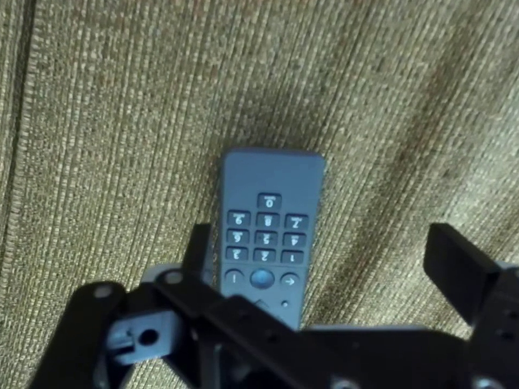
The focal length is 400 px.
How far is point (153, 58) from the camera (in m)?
0.174
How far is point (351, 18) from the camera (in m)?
0.165
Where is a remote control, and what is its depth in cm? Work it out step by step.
Location: (271, 179)
Opposite edges: (219, 227), (312, 241)
Apparent span = sqrt((312 - 219)**2 + (241 - 227)**2) = 94 px
Physical span ~ 4.4 cm
Depth = focal length * physical span / apparent span = 400 * 4.4 / 94 = 18.7 cm
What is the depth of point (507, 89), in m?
0.175
